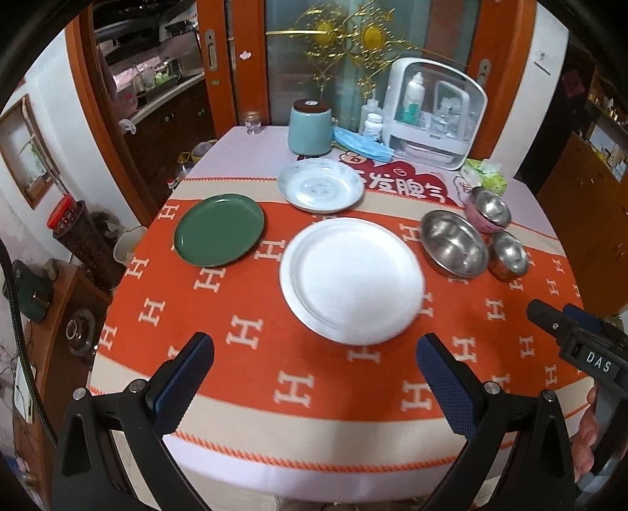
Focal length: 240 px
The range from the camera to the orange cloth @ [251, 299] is 0.36 metres.
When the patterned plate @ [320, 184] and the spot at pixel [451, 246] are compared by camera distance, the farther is the patterned plate @ [320, 184].
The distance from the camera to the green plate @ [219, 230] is 0.43 metres.
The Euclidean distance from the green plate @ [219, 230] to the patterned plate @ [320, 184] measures 0.23 metres.
